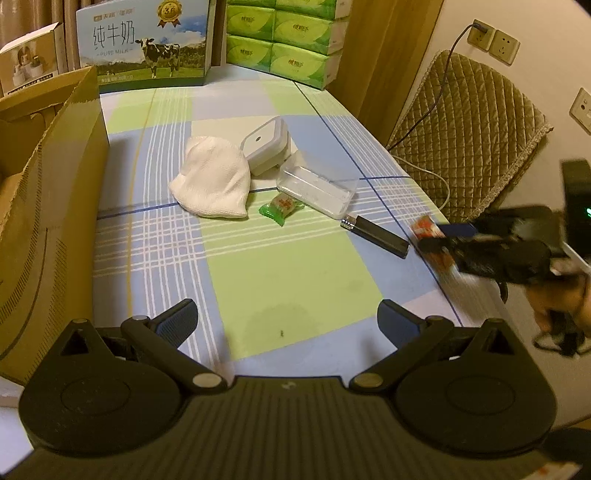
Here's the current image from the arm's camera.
Judging by eye, the surface at column 205, row 49 is 41.7 centimeters from the camera.
Comparing the surface at column 294, row 418 with the surface at column 474, row 206, the object at greater depth is the surface at column 474, row 206.
The estimated depth of the surface at column 259, row 178 from the camera is 32.4 centimeters.
In the real scene, the surface at column 205, row 49 and the surface at column 259, row 178 are separated by 32.0 centimeters, point to point.
Looking at the surface at column 241, row 238 and the surface at column 485, row 275, what sits nearer the lens is the surface at column 485, row 275.
